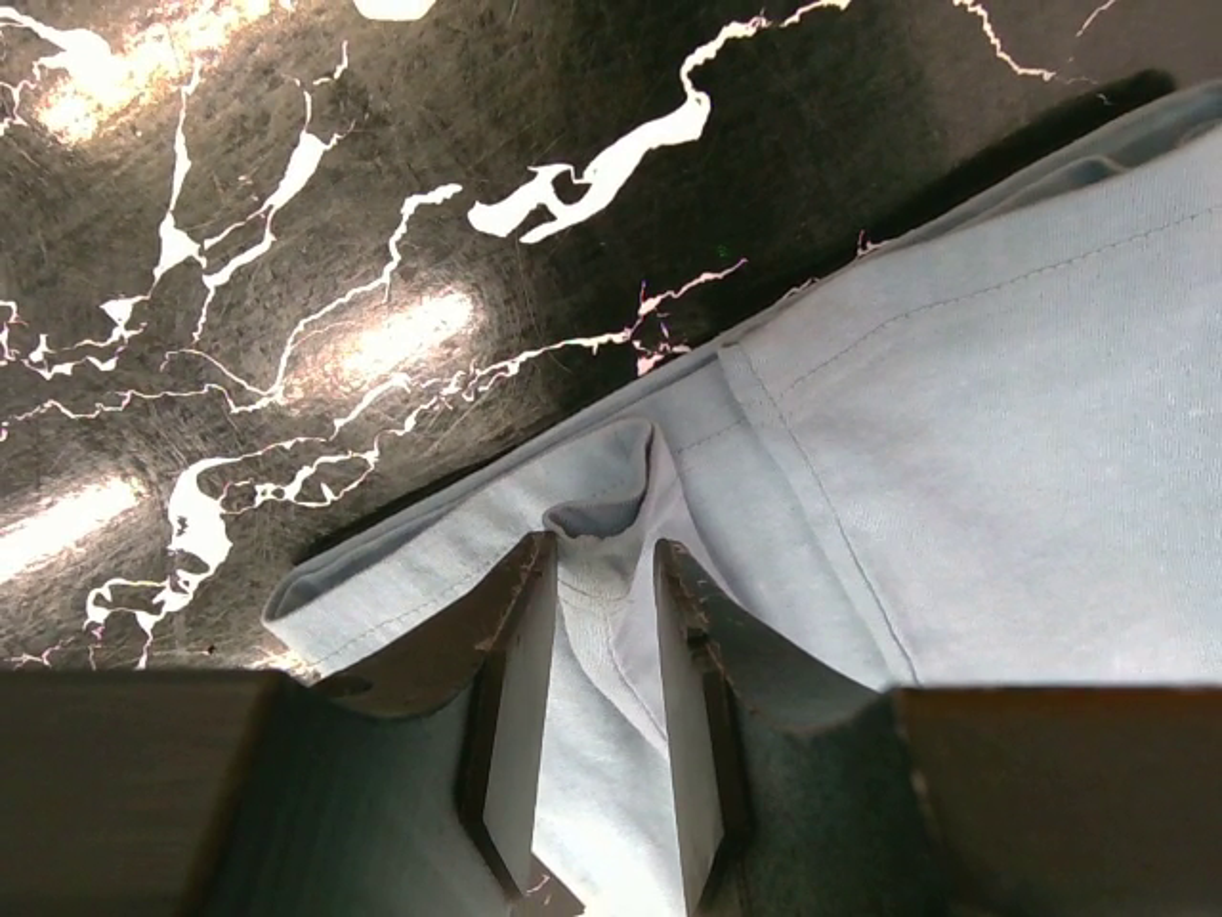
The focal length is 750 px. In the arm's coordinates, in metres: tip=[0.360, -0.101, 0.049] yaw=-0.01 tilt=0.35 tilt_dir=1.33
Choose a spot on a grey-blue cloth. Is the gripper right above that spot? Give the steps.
Grey-blue cloth: pixel (944, 467)
Going straight down, the gripper lands at: (594, 477)
Error right in the picture ≈ 0.088 m
Error up in the picture ≈ -0.002 m
Picture right, in the arm's axes = (cos(yaw), sin(yaw)) = (cos(-0.01), sin(-0.01)) = (1.000, -0.010)
Picture up, in the arm's axes = (-sin(yaw), cos(yaw)) = (0.010, 1.000)
Move = error right * picture right + error up * picture up = 0.088 * (1.000, -0.010) + (-0.002) * (0.010, 1.000) = (0.088, -0.003) m
New position = tip + move = (0.360, -0.101) + (0.088, -0.003) = (0.448, -0.104) m
Distance to move = sqrt(0.088^2 + (-0.003)^2) = 0.088 m
Lined up (within 0.02 m)? 0.088 >= 0.02, so no
